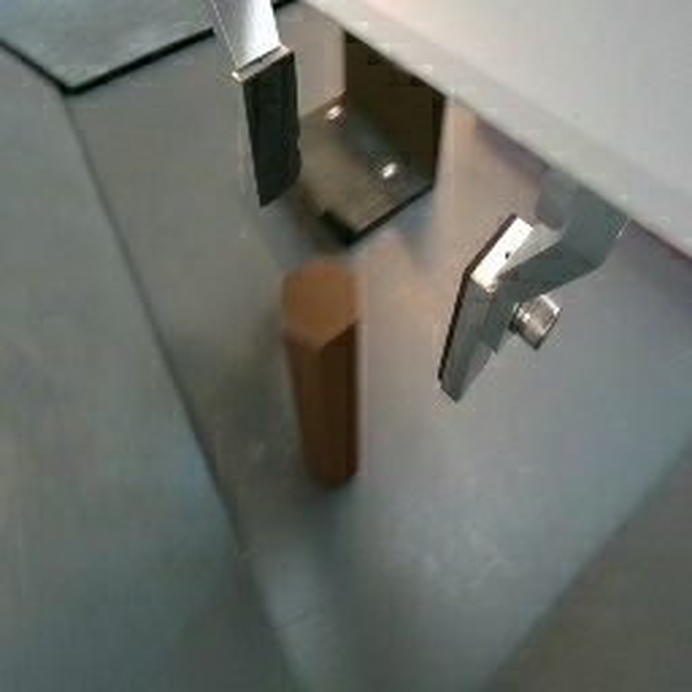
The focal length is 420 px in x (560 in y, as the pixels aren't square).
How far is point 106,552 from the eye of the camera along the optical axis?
0.167 metres

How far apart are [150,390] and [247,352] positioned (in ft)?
0.201

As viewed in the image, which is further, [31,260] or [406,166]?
[406,166]

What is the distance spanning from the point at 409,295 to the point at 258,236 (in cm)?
11.9

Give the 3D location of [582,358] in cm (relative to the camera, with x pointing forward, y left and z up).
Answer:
(25.8, -15.0, -0.6)

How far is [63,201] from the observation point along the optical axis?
29.9 centimetres

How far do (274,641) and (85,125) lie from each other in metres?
0.392

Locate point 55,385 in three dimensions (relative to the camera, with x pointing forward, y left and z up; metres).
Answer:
(0.200, 0.135, -0.014)

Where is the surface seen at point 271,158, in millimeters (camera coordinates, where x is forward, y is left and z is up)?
(158, 25, 53)

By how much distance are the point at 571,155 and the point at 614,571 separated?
0.590 feet

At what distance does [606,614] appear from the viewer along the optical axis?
0.176 metres

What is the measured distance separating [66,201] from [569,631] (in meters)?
0.362

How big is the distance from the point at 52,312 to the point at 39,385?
1.82 inches

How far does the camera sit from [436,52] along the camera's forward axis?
0.263 ft

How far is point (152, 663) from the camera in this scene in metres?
0.152

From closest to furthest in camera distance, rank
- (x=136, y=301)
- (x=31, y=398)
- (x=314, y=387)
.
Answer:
(x=314, y=387) → (x=31, y=398) → (x=136, y=301)

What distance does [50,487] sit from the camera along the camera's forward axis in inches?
6.65

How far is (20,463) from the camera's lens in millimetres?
168

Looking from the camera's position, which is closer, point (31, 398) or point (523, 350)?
point (31, 398)

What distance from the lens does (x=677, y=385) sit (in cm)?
24.7

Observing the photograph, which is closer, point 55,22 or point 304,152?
point 304,152

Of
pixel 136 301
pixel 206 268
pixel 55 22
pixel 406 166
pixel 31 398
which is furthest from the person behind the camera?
pixel 55 22

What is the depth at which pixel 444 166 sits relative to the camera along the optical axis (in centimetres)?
34.5
